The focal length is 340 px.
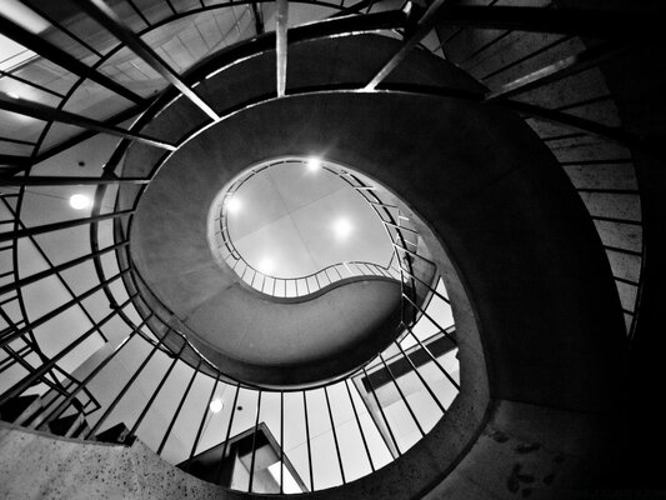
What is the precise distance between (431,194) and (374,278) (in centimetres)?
323

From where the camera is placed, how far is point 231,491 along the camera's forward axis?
2.82 m

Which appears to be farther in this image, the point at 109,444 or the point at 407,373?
the point at 407,373

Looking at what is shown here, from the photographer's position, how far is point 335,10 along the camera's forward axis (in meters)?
4.98

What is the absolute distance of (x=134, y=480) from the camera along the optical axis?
7.37 ft

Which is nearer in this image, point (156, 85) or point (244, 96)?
point (244, 96)

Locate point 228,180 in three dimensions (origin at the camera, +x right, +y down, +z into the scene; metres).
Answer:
(-1.42, -0.94, 4.52)

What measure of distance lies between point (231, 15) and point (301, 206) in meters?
6.74

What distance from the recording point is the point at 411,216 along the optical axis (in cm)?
347

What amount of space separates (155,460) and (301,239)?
9244 millimetres

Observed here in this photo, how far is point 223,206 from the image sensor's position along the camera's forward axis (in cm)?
573

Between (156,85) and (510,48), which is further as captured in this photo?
(156,85)

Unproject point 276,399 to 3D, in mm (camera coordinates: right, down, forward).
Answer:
(-1427, 3768, 8507)

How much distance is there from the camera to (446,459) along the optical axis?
9.64ft

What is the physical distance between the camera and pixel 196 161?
4.26 m

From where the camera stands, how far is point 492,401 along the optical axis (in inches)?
114

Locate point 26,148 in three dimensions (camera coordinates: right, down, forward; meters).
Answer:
(-4.62, -1.54, 4.99)

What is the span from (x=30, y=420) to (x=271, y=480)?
8.29m

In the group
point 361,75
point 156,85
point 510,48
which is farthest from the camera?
point 156,85

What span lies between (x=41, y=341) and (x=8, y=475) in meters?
6.90

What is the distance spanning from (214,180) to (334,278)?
7.75 meters

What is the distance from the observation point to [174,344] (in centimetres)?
586

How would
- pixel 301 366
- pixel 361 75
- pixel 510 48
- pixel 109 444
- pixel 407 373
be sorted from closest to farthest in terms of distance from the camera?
pixel 109 444
pixel 361 75
pixel 510 48
pixel 301 366
pixel 407 373
